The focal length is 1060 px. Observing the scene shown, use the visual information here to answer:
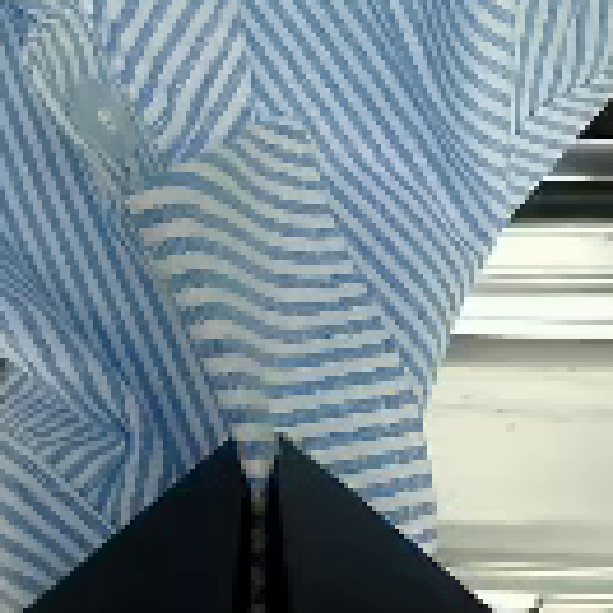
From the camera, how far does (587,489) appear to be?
1.163ft

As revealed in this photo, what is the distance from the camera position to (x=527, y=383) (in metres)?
0.339

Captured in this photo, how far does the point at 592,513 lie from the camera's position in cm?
35.8

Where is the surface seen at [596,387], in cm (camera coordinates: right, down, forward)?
(9.1, 2.6, 33.8)

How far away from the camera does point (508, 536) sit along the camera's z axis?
1.199 ft

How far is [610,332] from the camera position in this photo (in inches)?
12.94

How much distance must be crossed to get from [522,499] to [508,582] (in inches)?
1.39

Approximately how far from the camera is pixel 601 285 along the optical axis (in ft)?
1.056

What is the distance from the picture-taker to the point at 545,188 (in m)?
0.310

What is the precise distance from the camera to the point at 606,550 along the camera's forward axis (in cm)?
36.4

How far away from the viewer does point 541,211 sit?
31.3 cm

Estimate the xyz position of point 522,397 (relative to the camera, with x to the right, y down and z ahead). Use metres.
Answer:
(0.068, 0.029, 0.341)

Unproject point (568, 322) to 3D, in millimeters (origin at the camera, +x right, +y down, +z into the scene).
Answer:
(80, 5, 328)
